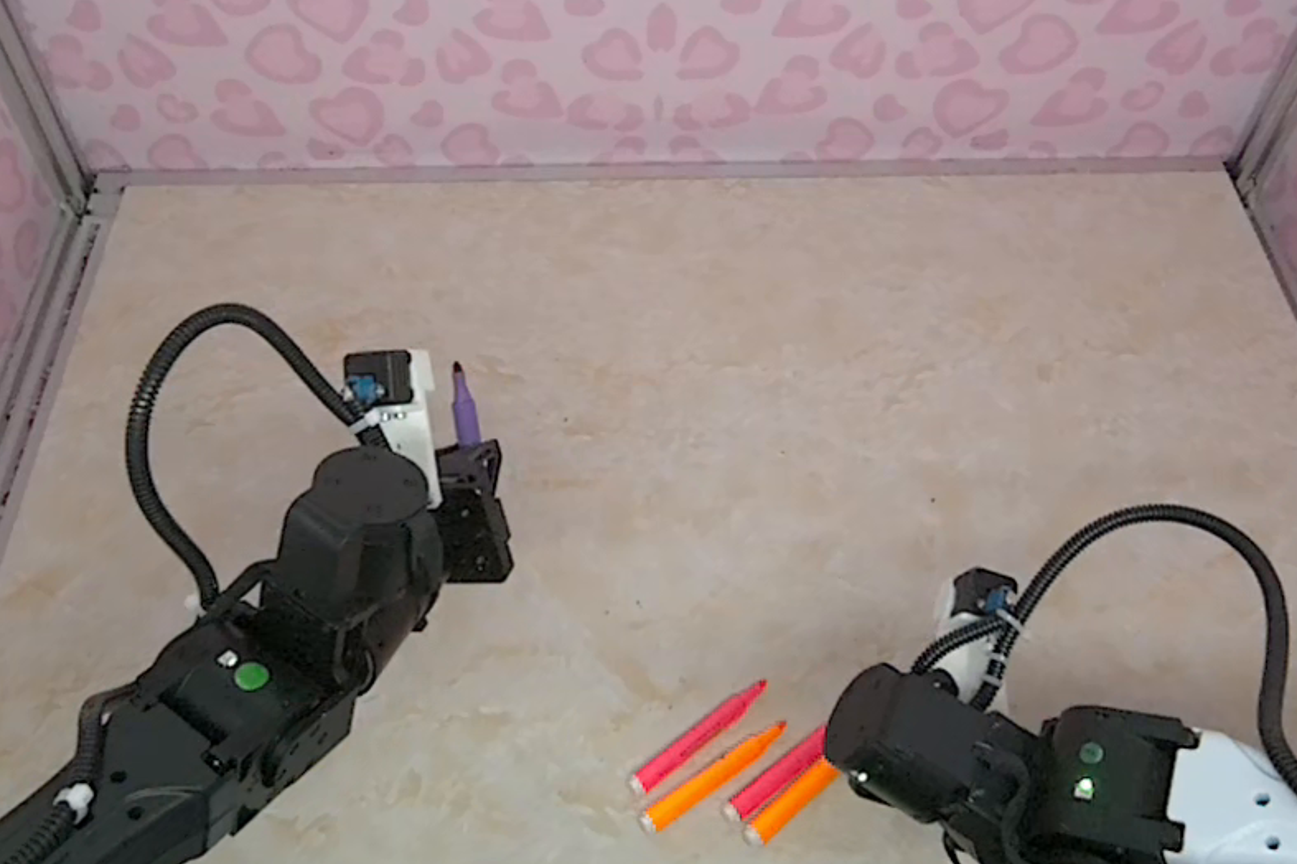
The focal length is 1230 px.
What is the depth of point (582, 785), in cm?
85.6
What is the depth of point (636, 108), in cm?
121.7
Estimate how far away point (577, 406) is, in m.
1.061
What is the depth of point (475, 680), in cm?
90.7
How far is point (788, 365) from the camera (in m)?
1.087
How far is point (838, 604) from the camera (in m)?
0.943
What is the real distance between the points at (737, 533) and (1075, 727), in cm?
41.1
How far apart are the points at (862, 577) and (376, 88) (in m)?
0.635
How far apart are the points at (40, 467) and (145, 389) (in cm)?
55.9
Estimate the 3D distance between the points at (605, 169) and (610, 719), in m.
0.568
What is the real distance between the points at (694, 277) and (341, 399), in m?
0.549
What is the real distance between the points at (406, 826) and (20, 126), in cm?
75.1
